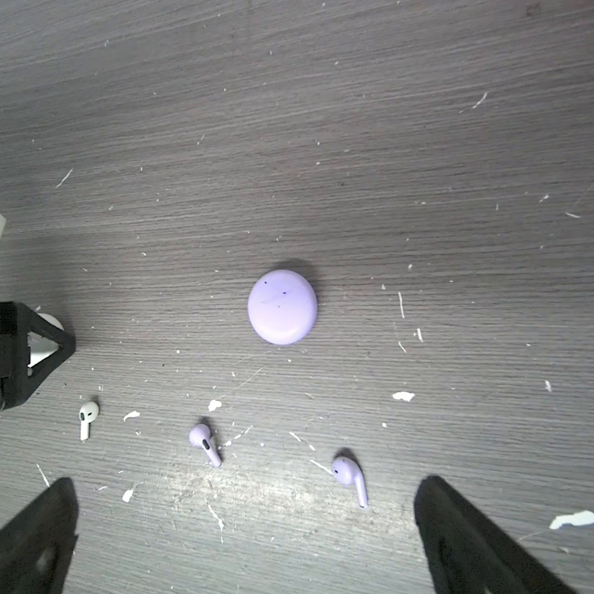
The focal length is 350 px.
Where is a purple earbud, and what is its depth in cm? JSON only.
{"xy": [203, 441], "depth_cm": 25.5}
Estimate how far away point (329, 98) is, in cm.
25.9
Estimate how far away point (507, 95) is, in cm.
22.5
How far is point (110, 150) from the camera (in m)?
0.314
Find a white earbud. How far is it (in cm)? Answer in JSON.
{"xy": [88, 417], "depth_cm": 28.9}
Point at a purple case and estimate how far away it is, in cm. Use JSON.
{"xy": [283, 306], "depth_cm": 23.7}
